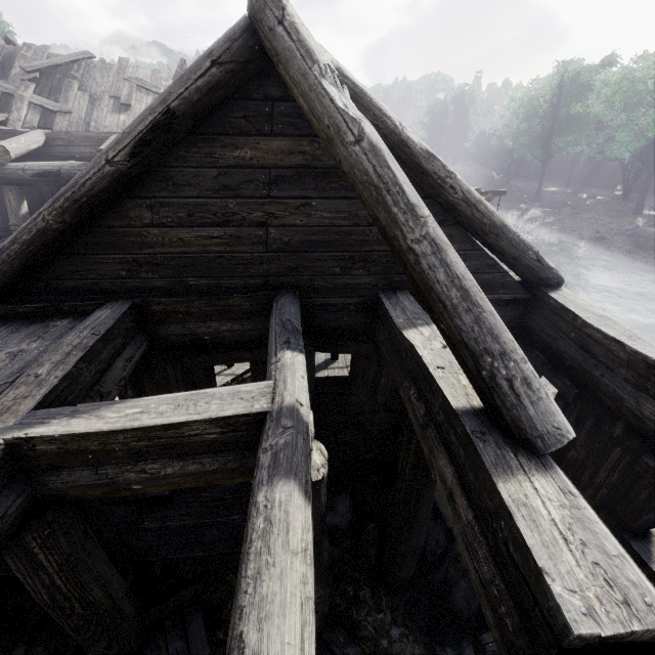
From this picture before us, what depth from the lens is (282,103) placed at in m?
3.84

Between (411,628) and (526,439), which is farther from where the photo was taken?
(411,628)

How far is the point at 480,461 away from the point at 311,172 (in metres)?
3.71

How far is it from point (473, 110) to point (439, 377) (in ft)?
186

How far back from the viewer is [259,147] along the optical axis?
4016mm

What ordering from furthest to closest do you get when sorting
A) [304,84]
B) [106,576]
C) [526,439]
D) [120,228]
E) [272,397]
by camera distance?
[120,228] → [106,576] → [304,84] → [272,397] → [526,439]

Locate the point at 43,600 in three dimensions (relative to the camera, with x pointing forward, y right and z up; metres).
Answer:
(3.09, -2.68, -2.57)

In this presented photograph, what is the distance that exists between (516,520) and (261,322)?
389 cm

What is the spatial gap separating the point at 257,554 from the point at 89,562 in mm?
2829

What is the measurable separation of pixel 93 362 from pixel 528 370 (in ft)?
13.8

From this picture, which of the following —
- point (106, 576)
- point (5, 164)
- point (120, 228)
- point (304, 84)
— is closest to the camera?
point (304, 84)

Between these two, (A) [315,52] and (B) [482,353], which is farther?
(A) [315,52]

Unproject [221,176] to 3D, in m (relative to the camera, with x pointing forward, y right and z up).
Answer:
(4.12, -1.33, 1.90)

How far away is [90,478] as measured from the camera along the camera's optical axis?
8.78 feet

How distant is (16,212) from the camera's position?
28.0 ft

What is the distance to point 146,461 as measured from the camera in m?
2.70

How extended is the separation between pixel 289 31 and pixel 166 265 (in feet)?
10.1

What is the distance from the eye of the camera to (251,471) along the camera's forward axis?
2.82 meters

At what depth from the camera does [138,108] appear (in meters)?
11.8

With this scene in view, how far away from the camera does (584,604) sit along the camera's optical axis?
155cm

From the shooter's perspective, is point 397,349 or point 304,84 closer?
point 304,84

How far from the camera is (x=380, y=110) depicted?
381cm

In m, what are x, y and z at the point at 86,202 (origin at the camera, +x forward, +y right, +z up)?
(3.90, -2.87, 1.49)
